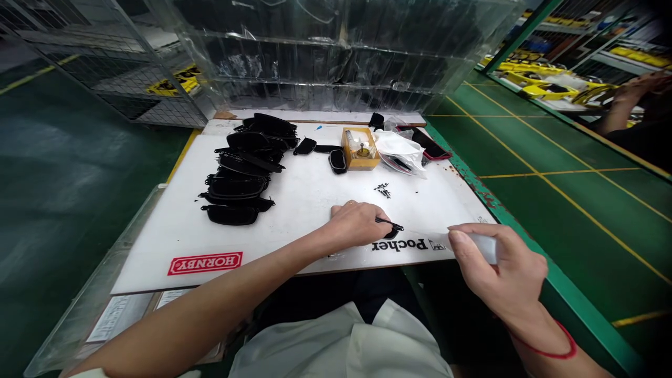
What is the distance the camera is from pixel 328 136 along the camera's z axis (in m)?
0.420

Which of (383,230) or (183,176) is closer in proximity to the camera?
(383,230)

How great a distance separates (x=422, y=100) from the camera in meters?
0.485

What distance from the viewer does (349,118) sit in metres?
0.481

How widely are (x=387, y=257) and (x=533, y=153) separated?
25.89 inches

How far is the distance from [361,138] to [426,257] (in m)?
0.327

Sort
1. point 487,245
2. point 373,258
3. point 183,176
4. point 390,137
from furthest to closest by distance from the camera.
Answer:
point 390,137 > point 183,176 > point 373,258 > point 487,245

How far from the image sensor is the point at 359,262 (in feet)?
0.804

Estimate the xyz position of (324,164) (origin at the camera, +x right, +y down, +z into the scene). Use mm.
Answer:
(-20, -72, 358)

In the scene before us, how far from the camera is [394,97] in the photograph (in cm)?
46.2

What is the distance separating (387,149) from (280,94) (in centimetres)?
34.3

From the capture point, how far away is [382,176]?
35.3 cm

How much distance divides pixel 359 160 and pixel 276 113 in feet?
1.084

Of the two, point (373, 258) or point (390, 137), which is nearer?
point (373, 258)

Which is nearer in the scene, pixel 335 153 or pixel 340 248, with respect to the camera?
pixel 340 248

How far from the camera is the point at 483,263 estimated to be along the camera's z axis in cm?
15.4

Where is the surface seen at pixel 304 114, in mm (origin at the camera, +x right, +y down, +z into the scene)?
(-82, -282, 467)

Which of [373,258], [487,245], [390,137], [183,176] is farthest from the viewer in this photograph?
[390,137]

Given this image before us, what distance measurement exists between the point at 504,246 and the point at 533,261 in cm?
2.1

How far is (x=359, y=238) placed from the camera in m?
0.182

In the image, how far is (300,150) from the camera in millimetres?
367

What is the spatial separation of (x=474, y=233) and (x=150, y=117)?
81.82 inches

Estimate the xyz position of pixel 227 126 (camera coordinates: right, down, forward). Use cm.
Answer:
(-26.5, -20.6, 40.5)
